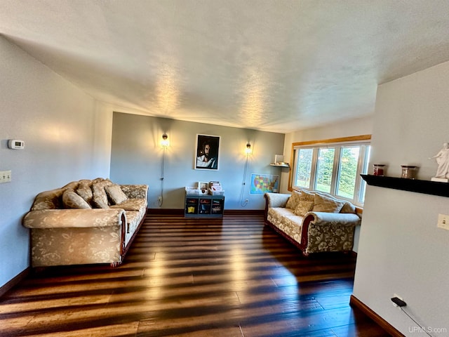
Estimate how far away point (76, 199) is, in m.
2.309
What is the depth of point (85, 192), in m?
2.717
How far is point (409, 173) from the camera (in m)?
1.617
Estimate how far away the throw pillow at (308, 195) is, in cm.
395.7
